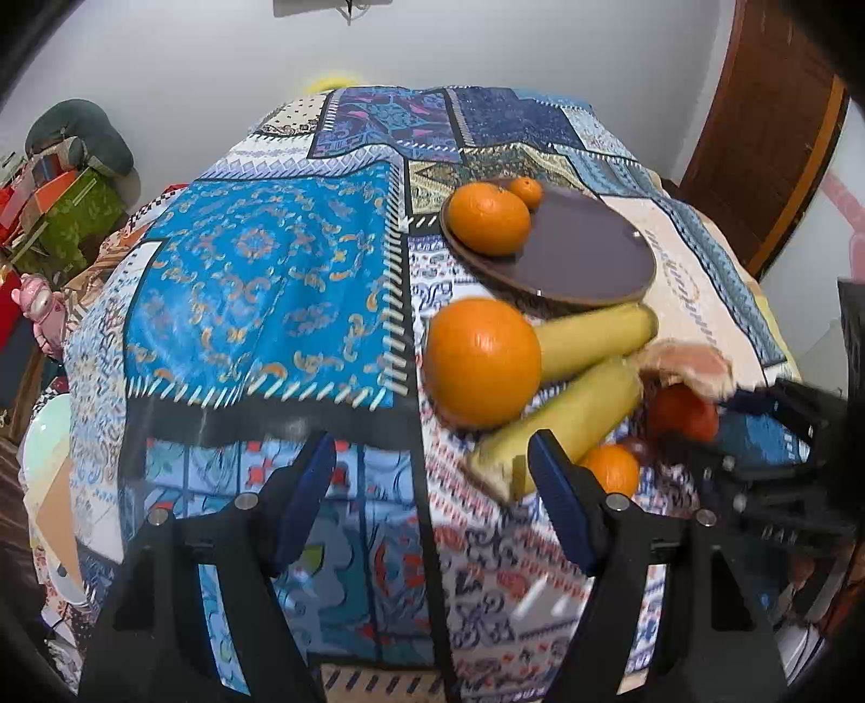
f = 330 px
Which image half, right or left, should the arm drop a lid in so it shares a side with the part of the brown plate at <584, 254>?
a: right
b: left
a
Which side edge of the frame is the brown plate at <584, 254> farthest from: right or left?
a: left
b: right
a
